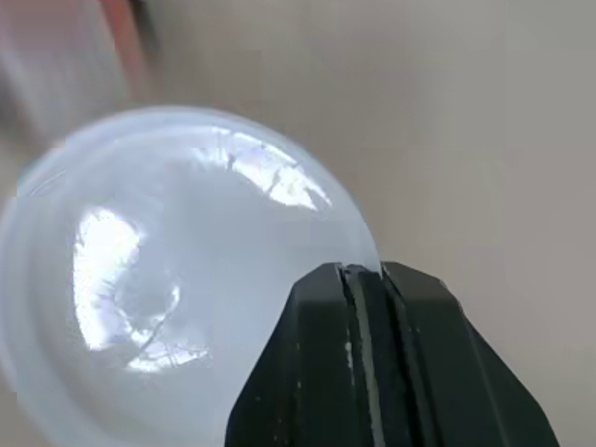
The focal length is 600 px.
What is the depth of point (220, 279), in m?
0.112
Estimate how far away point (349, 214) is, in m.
0.111
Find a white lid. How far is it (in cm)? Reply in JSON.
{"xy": [152, 244], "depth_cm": 11.3}
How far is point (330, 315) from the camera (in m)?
0.073
